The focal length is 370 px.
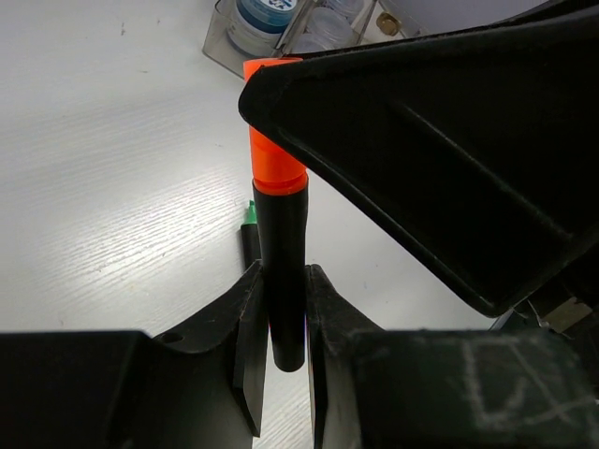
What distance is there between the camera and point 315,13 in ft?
1.492

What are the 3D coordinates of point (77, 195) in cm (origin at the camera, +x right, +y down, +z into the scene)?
(-18.7, -2.8, 30.2)

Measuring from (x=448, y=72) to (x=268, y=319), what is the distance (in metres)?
0.071

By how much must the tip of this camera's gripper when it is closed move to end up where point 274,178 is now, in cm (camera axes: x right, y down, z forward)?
(-0.2, -3.1, -4.8)

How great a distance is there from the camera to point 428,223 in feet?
0.283

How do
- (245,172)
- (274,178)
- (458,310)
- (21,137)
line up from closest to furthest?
(274,178) → (21,137) → (245,172) → (458,310)

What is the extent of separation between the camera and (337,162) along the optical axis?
0.087m

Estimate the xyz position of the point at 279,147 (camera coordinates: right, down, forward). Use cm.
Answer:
(-0.6, -2.2, 9.7)

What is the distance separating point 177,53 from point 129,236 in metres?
0.220

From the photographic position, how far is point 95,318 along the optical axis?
276 millimetres

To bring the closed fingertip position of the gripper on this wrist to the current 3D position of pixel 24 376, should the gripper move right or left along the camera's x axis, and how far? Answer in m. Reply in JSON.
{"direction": "left", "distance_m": 0.019}

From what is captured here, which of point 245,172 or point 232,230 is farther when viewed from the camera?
point 245,172

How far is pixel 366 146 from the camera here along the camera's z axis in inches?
3.30

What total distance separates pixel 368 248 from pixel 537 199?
1.131 ft

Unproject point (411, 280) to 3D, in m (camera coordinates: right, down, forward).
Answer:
(0.129, 0.059, 0.432)

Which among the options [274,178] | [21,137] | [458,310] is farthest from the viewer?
[458,310]

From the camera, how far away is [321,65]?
0.262 feet

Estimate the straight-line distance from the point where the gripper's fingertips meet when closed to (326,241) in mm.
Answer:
250

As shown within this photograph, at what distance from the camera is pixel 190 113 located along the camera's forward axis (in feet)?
1.250

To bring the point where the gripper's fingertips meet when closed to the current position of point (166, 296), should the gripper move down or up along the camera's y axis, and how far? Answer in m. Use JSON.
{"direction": "down", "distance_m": 0.040}

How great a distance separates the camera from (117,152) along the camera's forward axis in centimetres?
33.1

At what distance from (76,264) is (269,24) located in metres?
0.316

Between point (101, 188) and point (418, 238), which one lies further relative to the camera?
point (101, 188)

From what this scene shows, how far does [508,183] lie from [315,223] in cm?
32.4

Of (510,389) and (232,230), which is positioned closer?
(510,389)

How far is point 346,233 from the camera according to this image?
0.414m

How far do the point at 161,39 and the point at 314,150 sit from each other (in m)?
0.397
